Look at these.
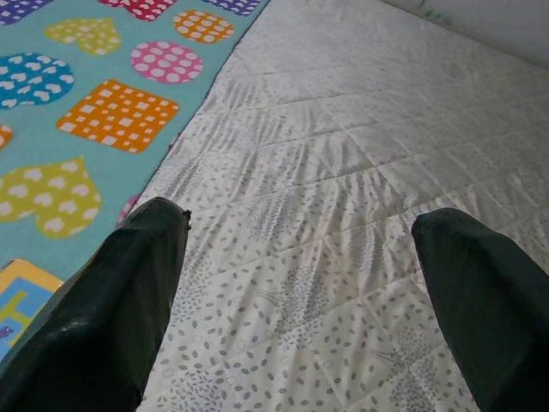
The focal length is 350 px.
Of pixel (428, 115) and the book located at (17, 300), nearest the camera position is the book located at (17, 300).
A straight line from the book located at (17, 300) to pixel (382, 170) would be 54.8cm long.
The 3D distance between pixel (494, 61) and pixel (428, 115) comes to 49.4cm.
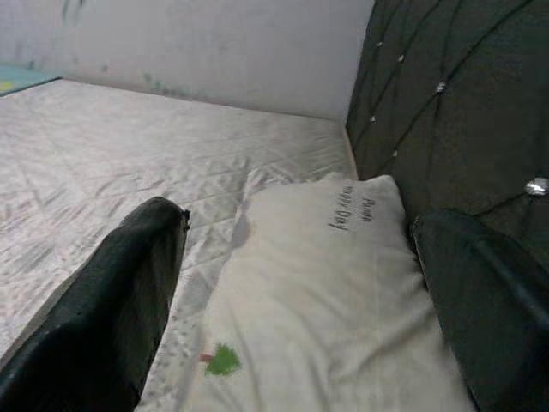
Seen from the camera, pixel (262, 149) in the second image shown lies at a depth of 111.7cm.
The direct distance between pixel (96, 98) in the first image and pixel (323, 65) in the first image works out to 47.8cm.
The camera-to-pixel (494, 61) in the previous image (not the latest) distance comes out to 106.4cm.
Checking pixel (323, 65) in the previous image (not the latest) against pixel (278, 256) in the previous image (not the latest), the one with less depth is pixel (278, 256) in the previous image (not the latest).
